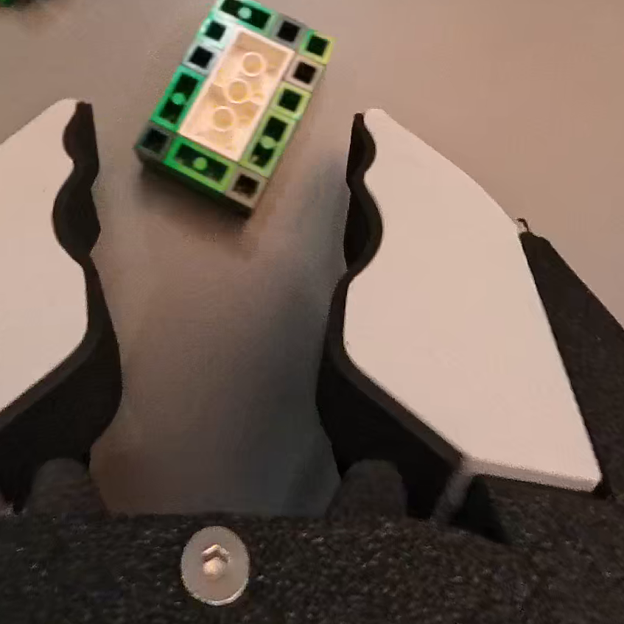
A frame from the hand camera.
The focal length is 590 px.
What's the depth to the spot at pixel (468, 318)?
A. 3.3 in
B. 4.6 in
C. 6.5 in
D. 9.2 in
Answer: A.
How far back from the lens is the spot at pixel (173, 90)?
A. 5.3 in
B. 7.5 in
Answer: A.
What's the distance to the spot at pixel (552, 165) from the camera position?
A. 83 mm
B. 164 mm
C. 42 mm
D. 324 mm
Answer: B.
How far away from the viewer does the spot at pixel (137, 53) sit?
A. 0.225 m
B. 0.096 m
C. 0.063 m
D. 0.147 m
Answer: D.
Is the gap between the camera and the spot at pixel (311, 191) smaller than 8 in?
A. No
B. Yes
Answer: B.
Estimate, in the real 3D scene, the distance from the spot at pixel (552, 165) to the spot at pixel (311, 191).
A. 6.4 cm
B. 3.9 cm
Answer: A.
